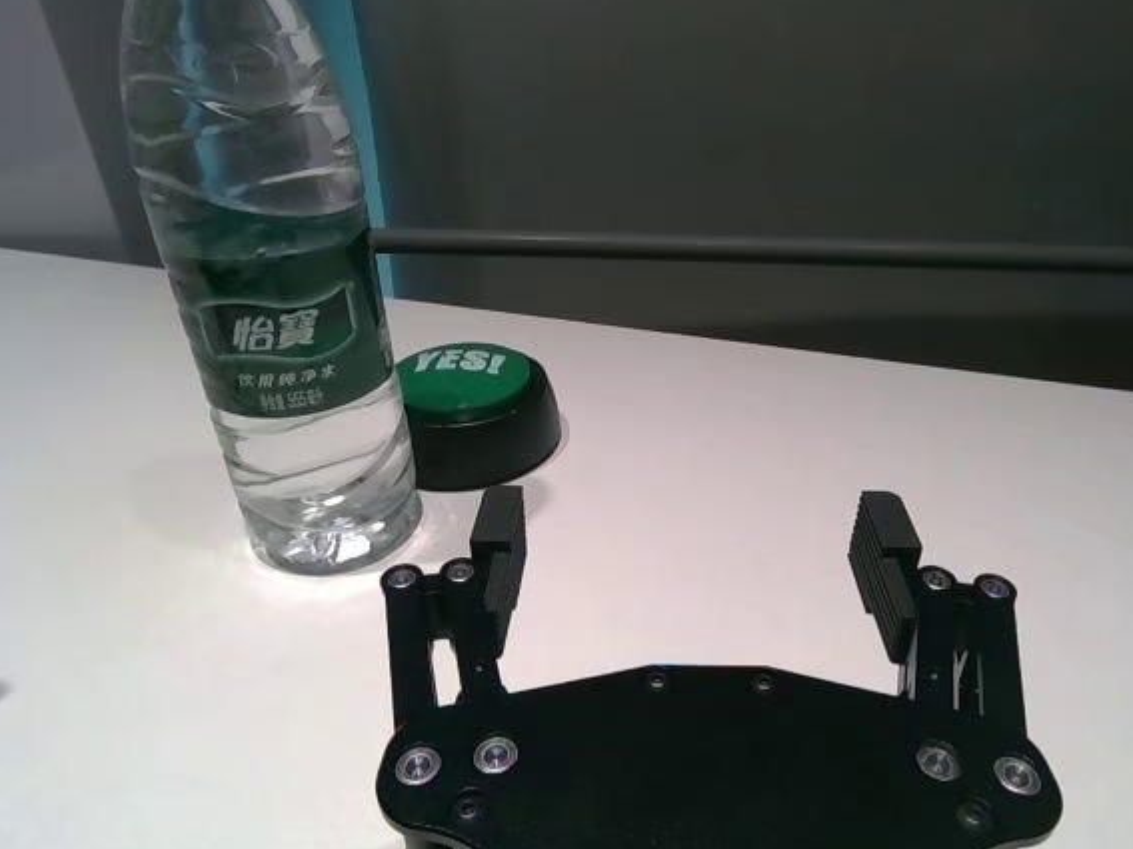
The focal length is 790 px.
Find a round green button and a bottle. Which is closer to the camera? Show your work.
Round green button: pixel (462, 380), depth ~ 33.7 cm
Bottle: pixel (244, 154), depth ~ 21.3 cm
Depths: 21.3 < 33.7
Answer: bottle
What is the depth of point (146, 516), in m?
0.315
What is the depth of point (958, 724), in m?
0.107
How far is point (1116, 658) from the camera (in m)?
0.250
